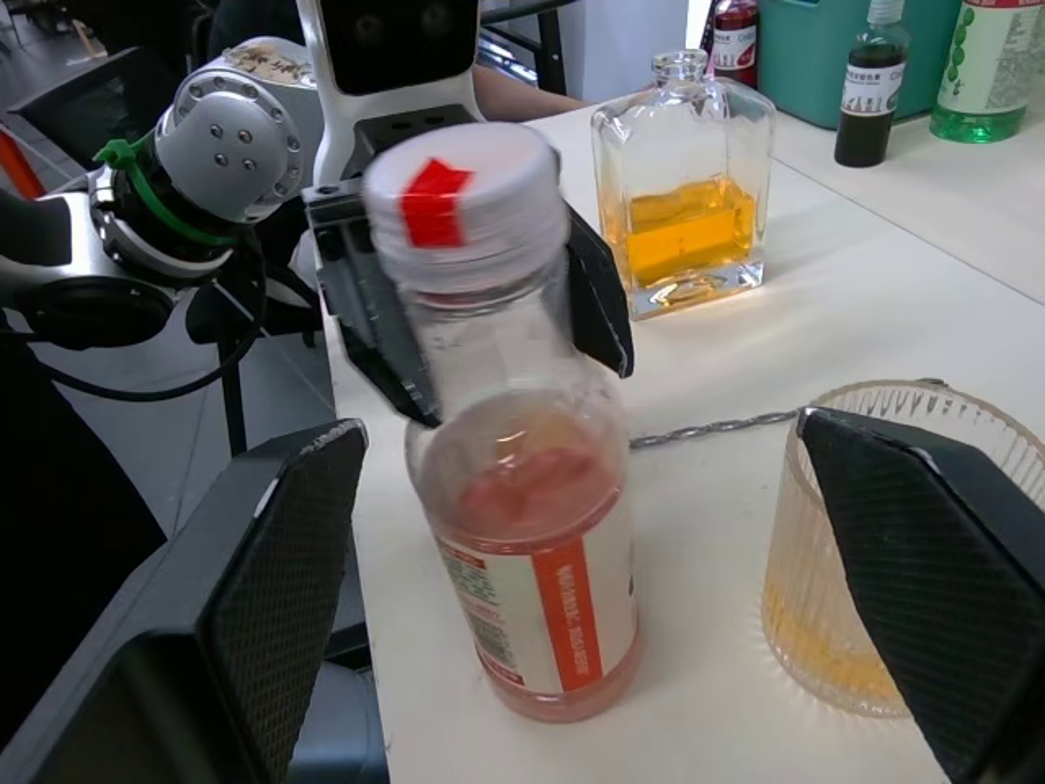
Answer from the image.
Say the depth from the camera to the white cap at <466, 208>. Its depth is about 0.111 meters.
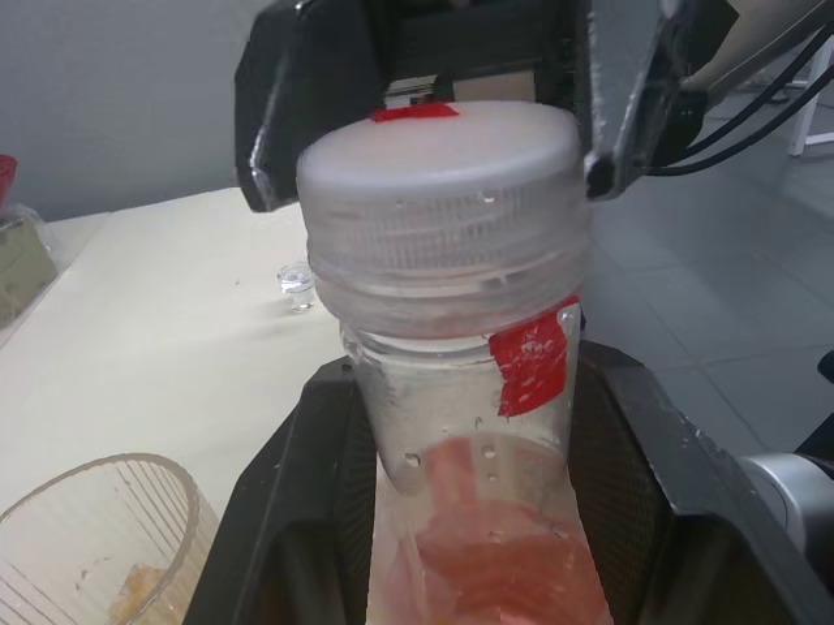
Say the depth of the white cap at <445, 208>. Its depth is about 0.052 meters.
